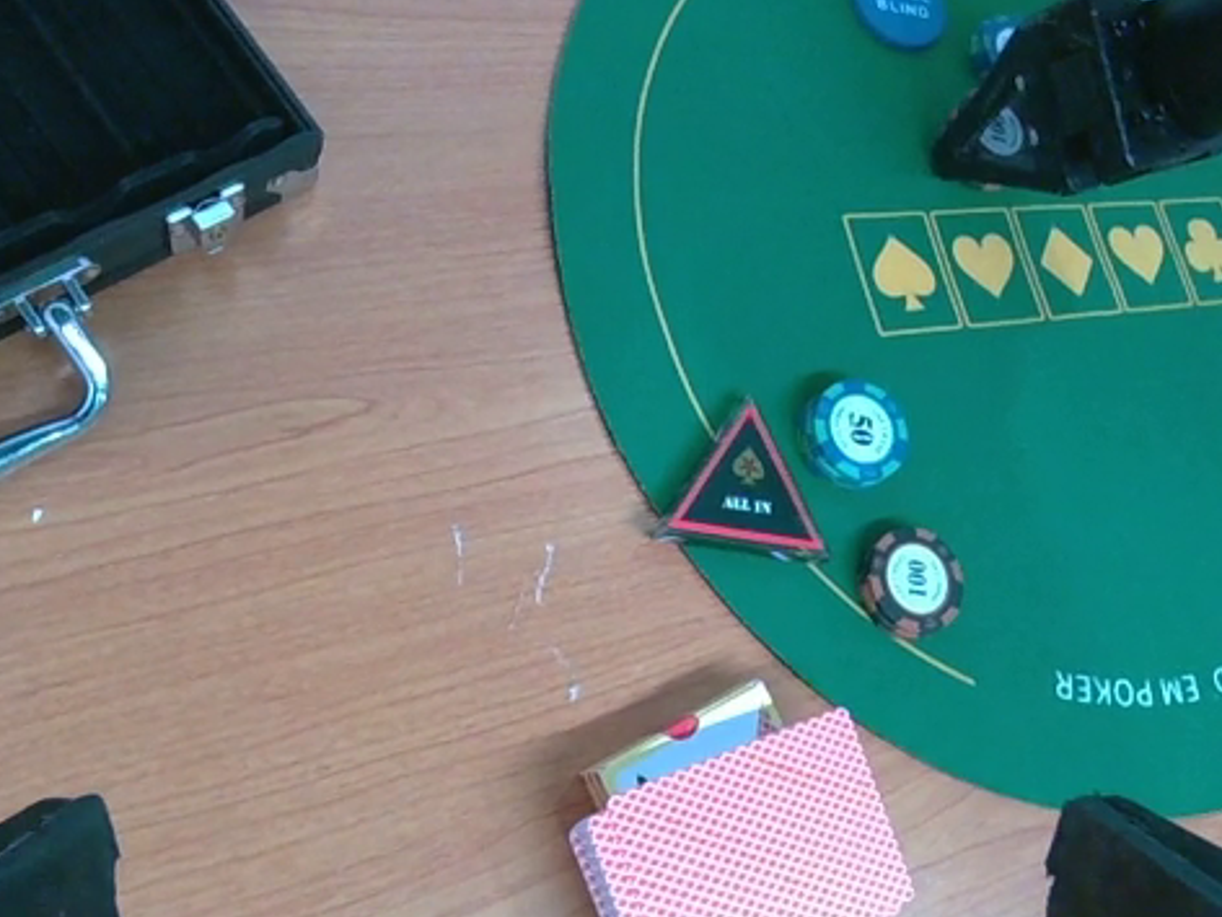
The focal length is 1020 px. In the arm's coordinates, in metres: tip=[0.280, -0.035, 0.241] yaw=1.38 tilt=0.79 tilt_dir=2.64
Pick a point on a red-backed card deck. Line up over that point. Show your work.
Red-backed card deck: at (744, 869)
Where the gripper would land: (359, 831)
Gap right in the picture ~ 0.111 m
Gap up in the picture ~ -0.011 m
Picture right, in the arm's axes = (cos(yaw), sin(yaw)) = (cos(1.38), sin(1.38)) = (0.190, 0.982)
Picture up, in the arm's axes = (-sin(yaw), cos(yaw)) = (-0.982, 0.190)
Move = gap right * picture right + gap up * picture up = 0.111 * (0.190, 0.982) + (-0.011) * (-0.982, 0.190) = (0.032, 0.107) m
Target = tip + move = (0.280, -0.035) + (0.032, 0.107) = (0.312, 0.072) m
Distance to move = sqrt(0.032**2 + 0.107**2) = 0.112 m
Already lined up (within 0.02 m)? 0.112 >= 0.02, so no
